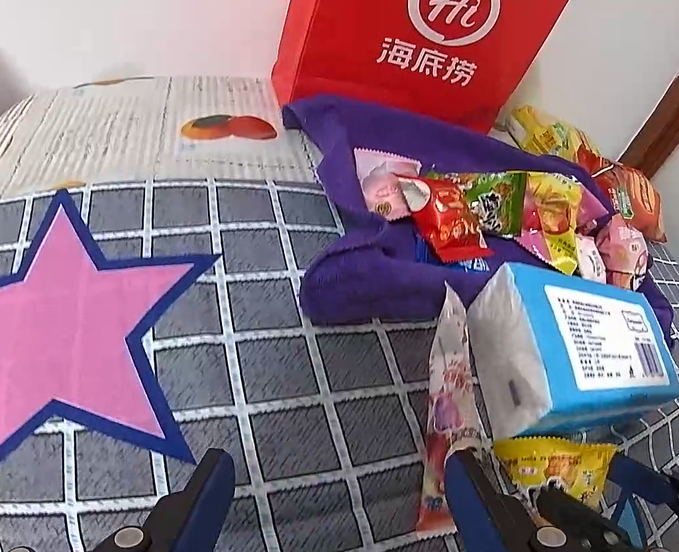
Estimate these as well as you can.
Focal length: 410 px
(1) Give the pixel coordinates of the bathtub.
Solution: The camera can't see the bathtub from here.
(2) checking depth order, the red paper bag at (426, 12) or the surface at (224, 393) nearer the camera? Reply in plain English.
Solution: The surface at (224, 393), I think.
(3) Between the yellow packet at (559, 469) and the surface at (178, 46), how far is it (centimetres)? Reply in plain English.
Solution: I'd say 48.6 centimeters.
(4) How far is the surface at (47, 93) away from the surface at (653, 331) (centimetres)? Reply in plain English.
Solution: roughly 59.6 centimeters
(5) Say the depth of the surface at (124, 242). Give it in centimetres. Reply in plain English.
Solution: Somewhere near 22.1 centimeters.
